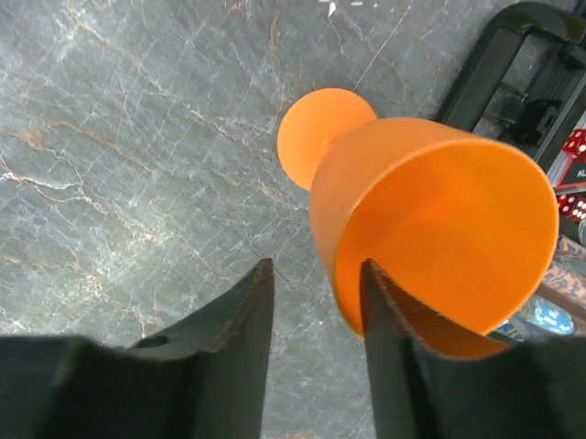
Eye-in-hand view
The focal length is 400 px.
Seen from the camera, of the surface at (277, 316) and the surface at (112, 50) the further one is the surface at (277, 316).
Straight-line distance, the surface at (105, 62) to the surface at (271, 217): 140 mm.
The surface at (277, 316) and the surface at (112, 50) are 215 mm apart.
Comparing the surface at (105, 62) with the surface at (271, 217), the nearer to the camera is the surface at (105, 62).
